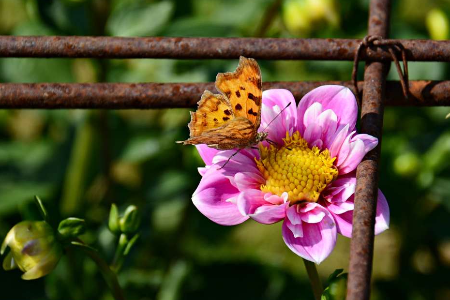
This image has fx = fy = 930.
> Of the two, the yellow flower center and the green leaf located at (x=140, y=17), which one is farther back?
The more distant is the green leaf.
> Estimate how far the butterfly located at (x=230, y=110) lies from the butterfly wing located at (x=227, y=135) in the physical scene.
Around 0.8 inches, point to point.
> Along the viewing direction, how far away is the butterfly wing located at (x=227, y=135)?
Approximately 17.9 inches.
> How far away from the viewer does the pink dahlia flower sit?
18.7 inches or so.
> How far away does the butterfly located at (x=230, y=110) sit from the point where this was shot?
18.5 inches from the camera.
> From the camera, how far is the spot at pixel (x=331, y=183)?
18.8 inches, roughly.
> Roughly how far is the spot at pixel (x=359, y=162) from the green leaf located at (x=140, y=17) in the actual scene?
Looks like 14.9 inches.
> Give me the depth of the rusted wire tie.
Looks like 18.9 inches.
